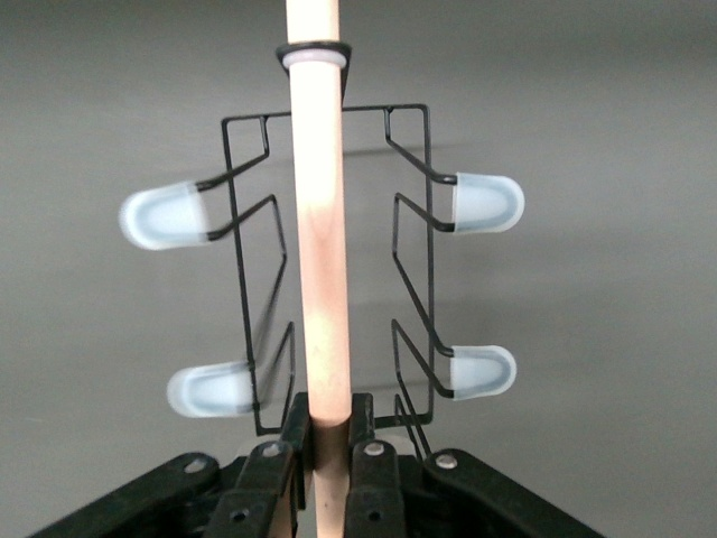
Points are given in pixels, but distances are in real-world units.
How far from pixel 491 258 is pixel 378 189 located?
13.1 cm

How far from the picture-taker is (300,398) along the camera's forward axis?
0.155m

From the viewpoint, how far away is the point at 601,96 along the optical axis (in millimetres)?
403

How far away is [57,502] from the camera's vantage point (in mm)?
466

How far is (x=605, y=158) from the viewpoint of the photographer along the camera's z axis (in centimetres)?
41.5

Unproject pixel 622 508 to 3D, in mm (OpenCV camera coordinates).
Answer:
(299, 270, 495)

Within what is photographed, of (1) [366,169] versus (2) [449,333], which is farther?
(2) [449,333]

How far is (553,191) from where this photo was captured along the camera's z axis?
0.420m

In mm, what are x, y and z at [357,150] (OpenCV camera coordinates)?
(-4, -115, 405)

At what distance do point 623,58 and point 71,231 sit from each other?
0.542 metres

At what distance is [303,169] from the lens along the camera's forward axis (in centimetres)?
12.1

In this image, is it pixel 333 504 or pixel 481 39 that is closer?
pixel 333 504

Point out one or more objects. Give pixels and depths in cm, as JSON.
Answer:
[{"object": "handle", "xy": [317, 247], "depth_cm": 12.4}]

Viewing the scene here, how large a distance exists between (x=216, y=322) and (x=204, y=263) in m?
0.060

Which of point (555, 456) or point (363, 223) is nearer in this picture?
point (363, 223)

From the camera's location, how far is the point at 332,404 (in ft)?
0.449

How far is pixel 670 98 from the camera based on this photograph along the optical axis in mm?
406

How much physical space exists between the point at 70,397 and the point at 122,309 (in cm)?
11.3
